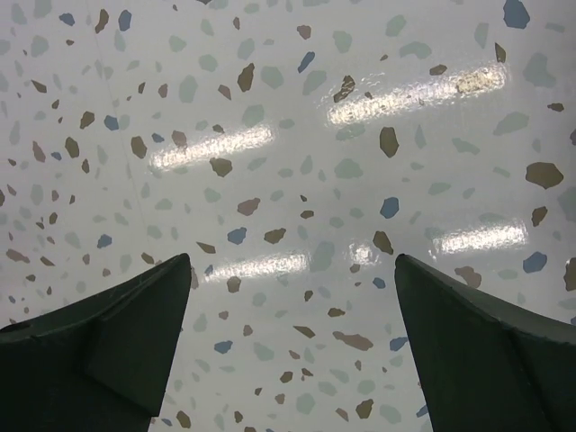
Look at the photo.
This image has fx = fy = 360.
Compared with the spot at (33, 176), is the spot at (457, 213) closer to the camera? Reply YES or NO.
YES
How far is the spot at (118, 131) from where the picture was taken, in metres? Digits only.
0.298
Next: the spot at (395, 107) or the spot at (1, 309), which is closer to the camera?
spot at (395, 107)
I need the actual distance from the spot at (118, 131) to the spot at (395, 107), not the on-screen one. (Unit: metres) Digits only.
0.226
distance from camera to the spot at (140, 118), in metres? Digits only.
0.290
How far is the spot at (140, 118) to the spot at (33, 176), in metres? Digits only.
0.136
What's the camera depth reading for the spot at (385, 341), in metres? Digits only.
0.269
